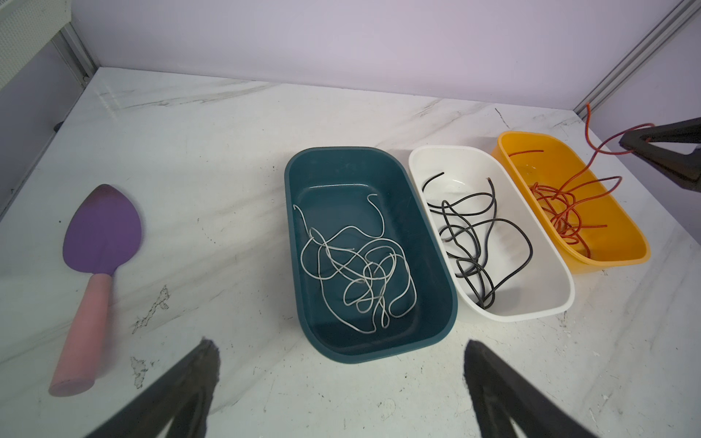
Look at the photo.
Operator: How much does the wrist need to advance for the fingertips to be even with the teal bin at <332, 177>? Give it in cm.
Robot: Something like 29.2 cm.
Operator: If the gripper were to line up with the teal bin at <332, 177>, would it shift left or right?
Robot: Pretty sure it's left.
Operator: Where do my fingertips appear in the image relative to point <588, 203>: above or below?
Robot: In the image, the fingertips are below point <588, 203>.
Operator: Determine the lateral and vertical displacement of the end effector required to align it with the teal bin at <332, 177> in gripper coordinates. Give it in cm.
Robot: Shift 1.3 cm left and 2.9 cm down.
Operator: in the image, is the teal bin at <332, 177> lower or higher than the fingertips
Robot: The teal bin at <332, 177> is higher in the image.
